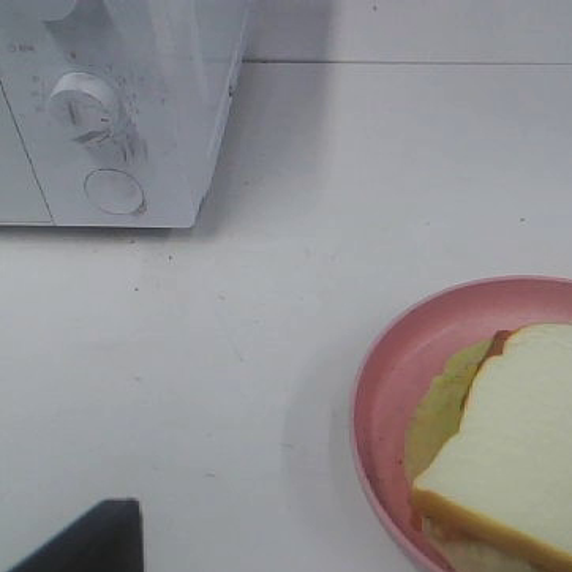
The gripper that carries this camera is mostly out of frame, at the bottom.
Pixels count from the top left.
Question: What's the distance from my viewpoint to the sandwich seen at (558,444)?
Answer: That's 370 mm.

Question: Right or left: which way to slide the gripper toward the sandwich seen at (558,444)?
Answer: My answer: right.

